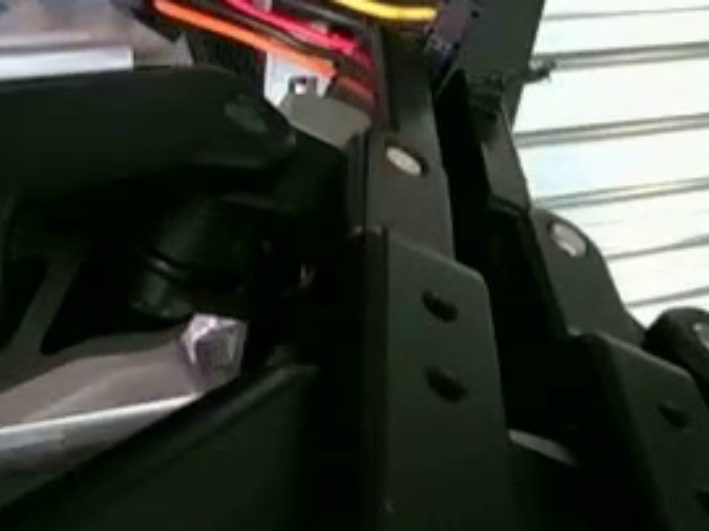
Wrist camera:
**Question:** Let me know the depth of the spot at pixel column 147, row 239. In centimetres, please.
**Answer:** 10.9

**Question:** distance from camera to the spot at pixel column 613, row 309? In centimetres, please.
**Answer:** 11.8

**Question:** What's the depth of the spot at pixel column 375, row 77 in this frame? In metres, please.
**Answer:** 0.143

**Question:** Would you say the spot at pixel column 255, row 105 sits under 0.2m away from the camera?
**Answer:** Yes.

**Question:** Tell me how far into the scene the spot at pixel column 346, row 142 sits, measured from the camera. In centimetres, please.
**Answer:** 12.6

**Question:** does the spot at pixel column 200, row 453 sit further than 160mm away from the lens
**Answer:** No.

